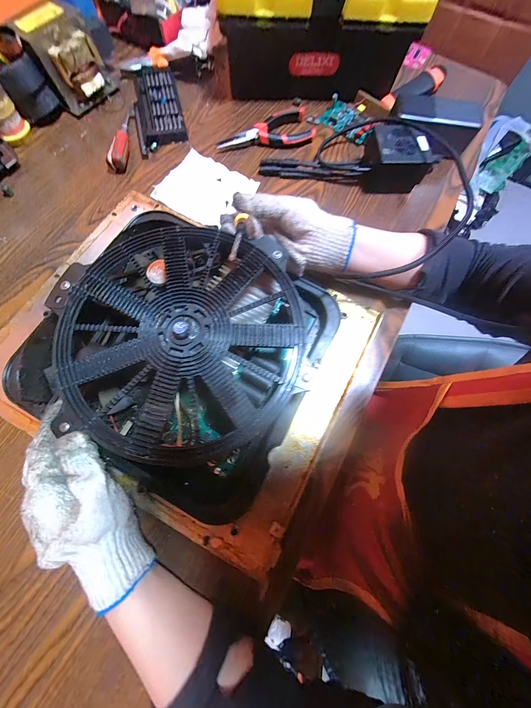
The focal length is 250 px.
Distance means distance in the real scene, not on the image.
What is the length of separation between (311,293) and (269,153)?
26.3 cm

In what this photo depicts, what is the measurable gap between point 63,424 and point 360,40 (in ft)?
2.00

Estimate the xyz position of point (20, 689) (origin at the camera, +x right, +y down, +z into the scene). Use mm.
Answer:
(-208, 284, 211)

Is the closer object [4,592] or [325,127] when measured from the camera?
[4,592]

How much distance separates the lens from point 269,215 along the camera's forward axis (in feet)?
0.93

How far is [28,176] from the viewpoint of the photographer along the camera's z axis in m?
0.36

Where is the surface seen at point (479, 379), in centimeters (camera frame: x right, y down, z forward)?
(17.9, 2.1, 20.8)

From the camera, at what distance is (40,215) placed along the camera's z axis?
350 mm

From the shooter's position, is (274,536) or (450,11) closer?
(274,536)

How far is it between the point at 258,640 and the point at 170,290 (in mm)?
343

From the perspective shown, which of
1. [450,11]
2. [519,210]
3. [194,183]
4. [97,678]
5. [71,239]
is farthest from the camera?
[519,210]

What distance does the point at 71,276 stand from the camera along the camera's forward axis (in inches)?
9.72

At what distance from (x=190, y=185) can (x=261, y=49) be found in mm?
214

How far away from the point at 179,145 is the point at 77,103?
0.18 m

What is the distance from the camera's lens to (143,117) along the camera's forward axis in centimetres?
39.3

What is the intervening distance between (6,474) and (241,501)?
0.806ft

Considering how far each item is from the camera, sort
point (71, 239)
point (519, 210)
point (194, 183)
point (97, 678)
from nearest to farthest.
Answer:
point (97, 678) < point (71, 239) < point (194, 183) < point (519, 210)

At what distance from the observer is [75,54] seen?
0.35 meters

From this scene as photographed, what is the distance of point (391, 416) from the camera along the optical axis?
318mm

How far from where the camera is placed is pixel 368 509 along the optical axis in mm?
269

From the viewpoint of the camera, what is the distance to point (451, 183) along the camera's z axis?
39.0 centimetres

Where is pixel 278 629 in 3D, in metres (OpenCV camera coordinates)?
(0.013, 0.267, 0.241)

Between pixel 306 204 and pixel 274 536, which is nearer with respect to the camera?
pixel 274 536
